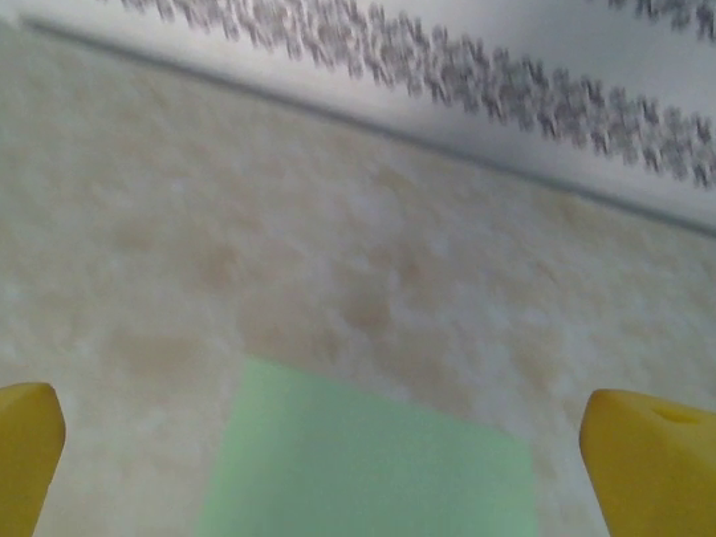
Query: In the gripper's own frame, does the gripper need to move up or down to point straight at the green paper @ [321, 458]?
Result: Down.
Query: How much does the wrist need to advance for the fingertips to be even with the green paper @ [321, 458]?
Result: Roughly 14 cm.
